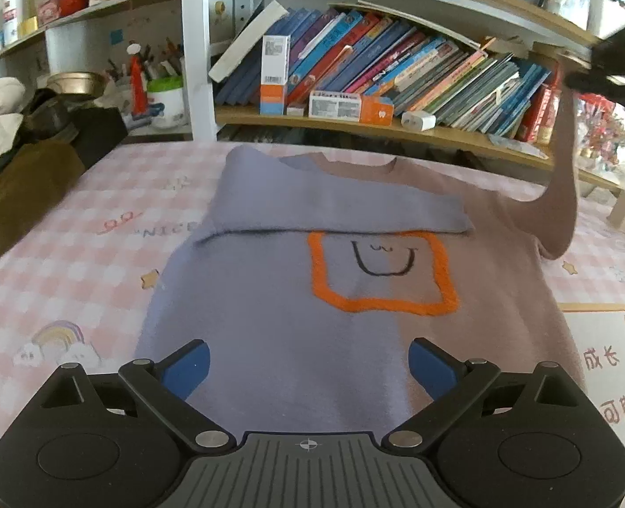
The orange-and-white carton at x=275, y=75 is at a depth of 0.50 m.
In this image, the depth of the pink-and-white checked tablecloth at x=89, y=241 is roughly 0.33 m.
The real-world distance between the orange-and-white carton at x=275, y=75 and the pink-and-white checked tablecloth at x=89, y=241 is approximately 0.39 m.
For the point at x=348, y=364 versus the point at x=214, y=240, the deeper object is the point at x=214, y=240.
